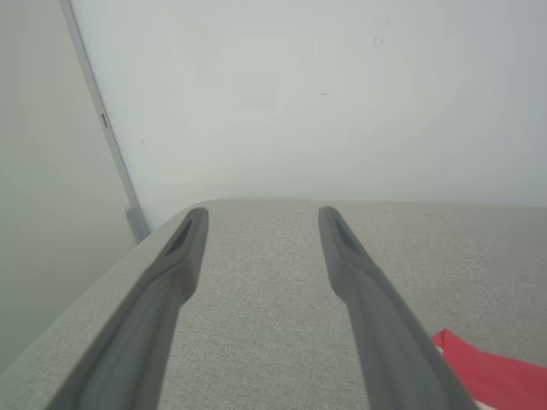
depth reading for the spot at [399, 158] ... 61 cm.
camera range to the spot at [76, 121] ... 69 cm.
the spot at [404, 270] z distance from camera ... 31 cm.
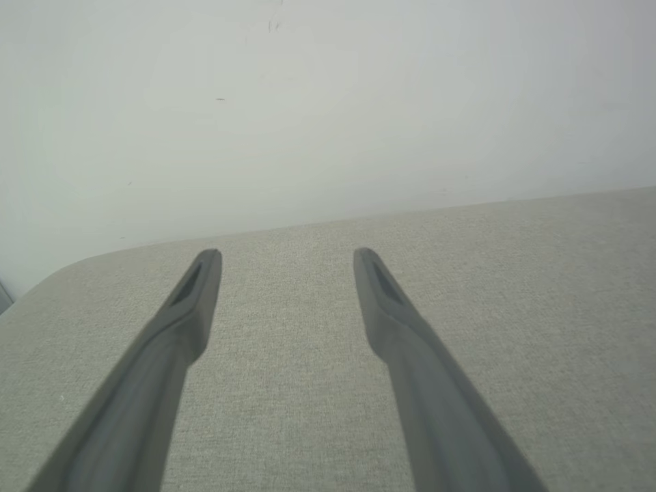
depth reading for the spot at [212, 361] ... 25 cm.
camera range to the spot at [619, 376] ... 21 cm.
the spot at [607, 104] z distance from camera ... 57 cm.
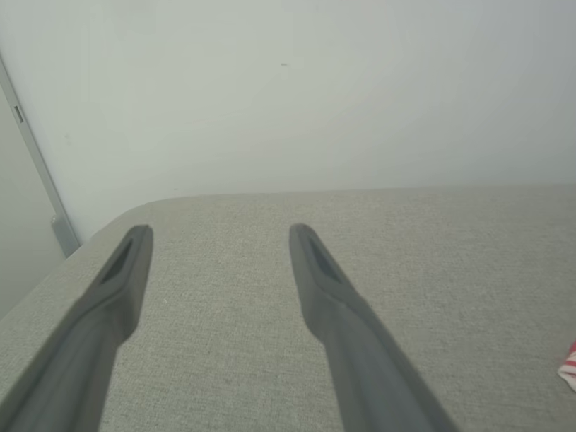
depth reading for the spot at [451, 28] ... 55 cm.
camera range to the spot at [7, 184] ... 68 cm.
the spot at [273, 130] z distance from camera ... 67 cm.
